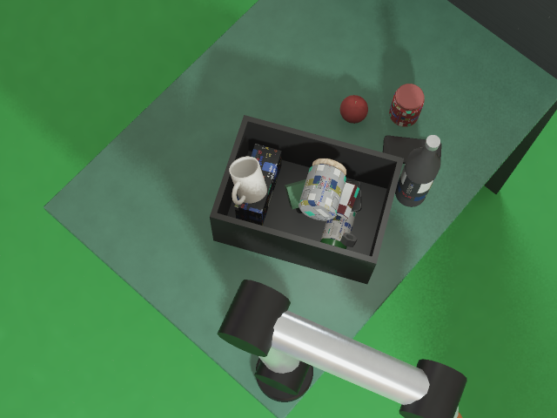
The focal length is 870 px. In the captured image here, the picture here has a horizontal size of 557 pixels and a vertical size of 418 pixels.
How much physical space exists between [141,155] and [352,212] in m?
0.540

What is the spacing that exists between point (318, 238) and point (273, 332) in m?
0.563

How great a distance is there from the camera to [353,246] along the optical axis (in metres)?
2.009

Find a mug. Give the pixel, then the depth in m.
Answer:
(247,180), 1.930 m

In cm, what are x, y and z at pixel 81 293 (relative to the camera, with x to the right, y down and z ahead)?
(-63.4, 27.0, 280.5)

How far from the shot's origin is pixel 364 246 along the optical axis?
6.824ft

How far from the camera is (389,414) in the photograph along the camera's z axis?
2691 mm

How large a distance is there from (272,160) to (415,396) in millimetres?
689

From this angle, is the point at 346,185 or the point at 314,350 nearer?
the point at 314,350

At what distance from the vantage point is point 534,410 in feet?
8.872

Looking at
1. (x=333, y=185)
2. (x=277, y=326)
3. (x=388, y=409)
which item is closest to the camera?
(x=277, y=326)

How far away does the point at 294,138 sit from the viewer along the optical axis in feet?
6.625

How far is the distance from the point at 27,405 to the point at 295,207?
1.222 m

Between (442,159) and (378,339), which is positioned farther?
(378,339)

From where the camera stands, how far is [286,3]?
231.3cm

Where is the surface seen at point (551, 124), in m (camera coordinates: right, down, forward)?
(0.953, -0.293, 3.043)

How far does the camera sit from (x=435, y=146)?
6.058ft

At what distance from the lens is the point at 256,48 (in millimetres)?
2264

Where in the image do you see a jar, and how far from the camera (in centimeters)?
(406, 104), 210.4 centimeters
